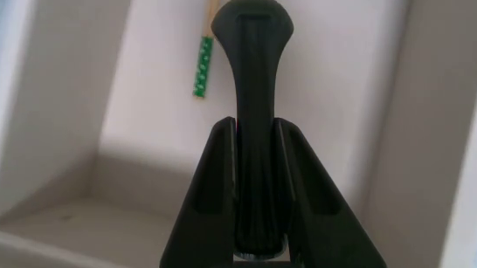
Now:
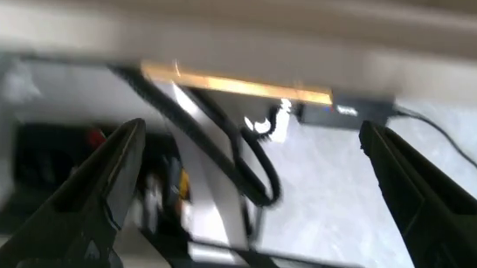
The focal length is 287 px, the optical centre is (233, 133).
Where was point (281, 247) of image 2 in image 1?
out of view
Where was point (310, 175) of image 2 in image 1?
out of view
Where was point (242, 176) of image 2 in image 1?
out of view
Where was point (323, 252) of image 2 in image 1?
out of view
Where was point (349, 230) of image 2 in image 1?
out of view
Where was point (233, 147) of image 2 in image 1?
out of view
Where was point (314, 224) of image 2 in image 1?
out of view
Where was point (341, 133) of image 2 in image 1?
out of view
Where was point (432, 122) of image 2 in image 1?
out of view
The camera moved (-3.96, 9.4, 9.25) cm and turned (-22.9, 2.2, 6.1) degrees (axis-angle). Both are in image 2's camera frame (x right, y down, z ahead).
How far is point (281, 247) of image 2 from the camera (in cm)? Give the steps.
Same point in image 1: out of view, so can't triangulate
Depth ≈ 95.8 cm
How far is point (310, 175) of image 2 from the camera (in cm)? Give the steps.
Same point in image 1: out of view, so can't triangulate
Depth ≈ 81.4 cm
